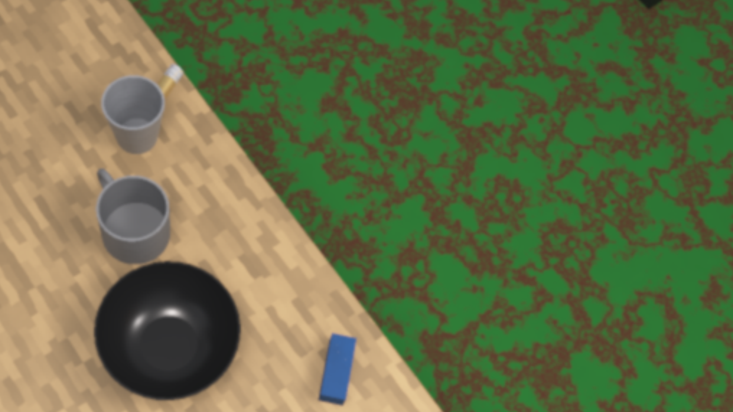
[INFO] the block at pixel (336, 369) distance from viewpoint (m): 1.20
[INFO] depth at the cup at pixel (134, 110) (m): 1.32
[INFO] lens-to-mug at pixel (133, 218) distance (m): 1.27
